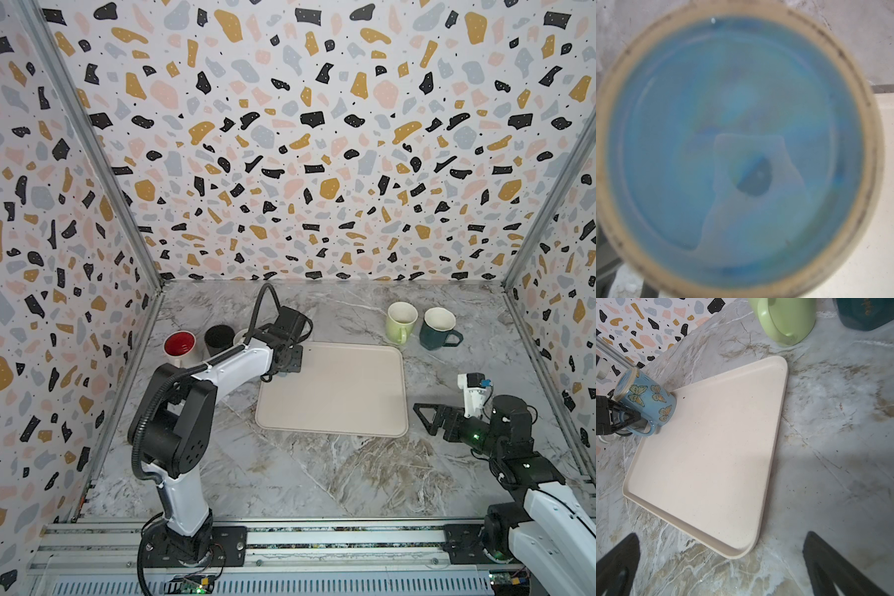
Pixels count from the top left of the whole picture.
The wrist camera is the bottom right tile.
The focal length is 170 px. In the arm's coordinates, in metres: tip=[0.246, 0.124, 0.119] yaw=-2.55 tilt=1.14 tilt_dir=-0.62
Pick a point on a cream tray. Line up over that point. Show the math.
Cream tray: at (705, 457)
Spot straight below the gripper: (786, 548)
Gap right in the picture ≈ -0.111 m
Gap up in the picture ≈ 0.127 m
Picture right, in the arm's axes = (cos(yaw), sin(yaw)) = (cos(-2.55), sin(-2.55)) = (-0.830, -0.558)
Picture up, in the arm's axes = (-sin(yaw), cos(yaw)) = (0.558, -0.830)
Move = gap right × picture right + gap up × picture up = -0.111 × (-0.830, -0.558) + 0.127 × (0.558, -0.830) = (0.163, -0.043) m
Target = tip + move = (0.246, 0.124) + (0.163, -0.043) = (0.409, 0.081) m
Length of the move = √(0.163² + (-0.043)²) = 0.169 m
Lined up to begin with (within 0.02 m)? 0.169 ≥ 0.02, so no
